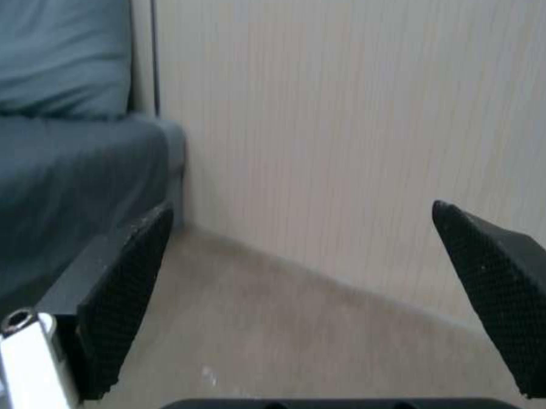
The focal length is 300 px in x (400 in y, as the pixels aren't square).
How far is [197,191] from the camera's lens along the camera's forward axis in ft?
3.555

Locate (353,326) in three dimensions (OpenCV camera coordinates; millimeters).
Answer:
(213, 241, 776)

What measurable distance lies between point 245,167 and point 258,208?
0.357 ft

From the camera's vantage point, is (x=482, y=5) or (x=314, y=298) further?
(x=314, y=298)

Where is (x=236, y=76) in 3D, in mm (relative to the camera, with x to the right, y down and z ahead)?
(-109, -290, 897)

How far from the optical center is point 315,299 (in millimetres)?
849

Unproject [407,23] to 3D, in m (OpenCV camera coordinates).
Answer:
(0.309, -0.312, 0.667)

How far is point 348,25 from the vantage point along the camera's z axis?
723 mm

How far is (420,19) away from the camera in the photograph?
0.654m

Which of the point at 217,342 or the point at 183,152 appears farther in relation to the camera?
the point at 183,152

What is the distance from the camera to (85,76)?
2.897ft

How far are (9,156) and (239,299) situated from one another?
562 millimetres

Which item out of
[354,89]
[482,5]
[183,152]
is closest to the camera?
[482,5]

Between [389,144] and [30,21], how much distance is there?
1058 mm

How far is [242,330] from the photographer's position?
2.398ft

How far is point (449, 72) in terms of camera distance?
657 millimetres

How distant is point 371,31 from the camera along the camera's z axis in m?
0.704

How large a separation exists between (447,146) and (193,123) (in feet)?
2.504

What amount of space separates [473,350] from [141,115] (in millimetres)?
1125

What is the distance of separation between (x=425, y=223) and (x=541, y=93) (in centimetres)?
31.2

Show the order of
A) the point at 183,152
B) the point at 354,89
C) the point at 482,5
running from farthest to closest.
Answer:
the point at 183,152 → the point at 354,89 → the point at 482,5

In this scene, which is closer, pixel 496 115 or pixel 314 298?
pixel 496 115

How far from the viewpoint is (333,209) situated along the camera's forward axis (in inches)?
34.35
